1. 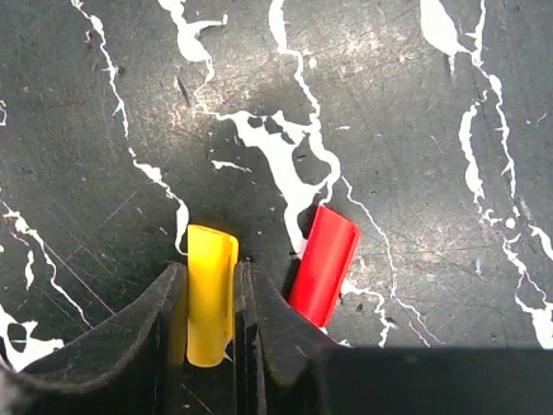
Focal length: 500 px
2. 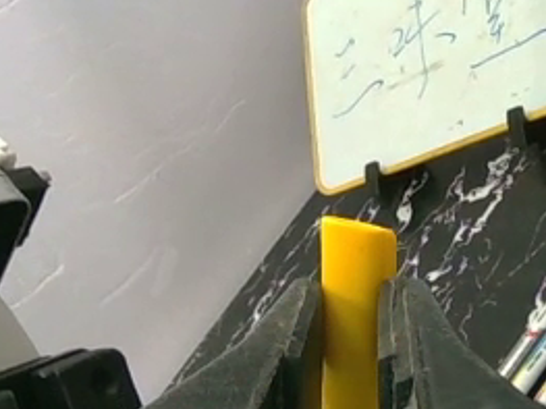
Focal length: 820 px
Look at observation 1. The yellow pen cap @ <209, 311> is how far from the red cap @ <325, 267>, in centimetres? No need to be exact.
4 cm
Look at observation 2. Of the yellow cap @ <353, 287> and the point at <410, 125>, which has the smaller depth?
the yellow cap @ <353, 287>
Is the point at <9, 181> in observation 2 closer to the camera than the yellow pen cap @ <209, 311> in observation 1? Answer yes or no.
no
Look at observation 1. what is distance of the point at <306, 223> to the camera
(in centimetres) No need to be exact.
15 cm
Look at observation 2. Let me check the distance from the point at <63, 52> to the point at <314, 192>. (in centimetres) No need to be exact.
27 cm
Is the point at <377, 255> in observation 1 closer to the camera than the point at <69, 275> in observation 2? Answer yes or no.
yes
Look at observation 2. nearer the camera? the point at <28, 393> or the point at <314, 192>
the point at <28, 393>
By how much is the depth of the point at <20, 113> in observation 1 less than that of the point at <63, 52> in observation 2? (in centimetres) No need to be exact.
62 cm
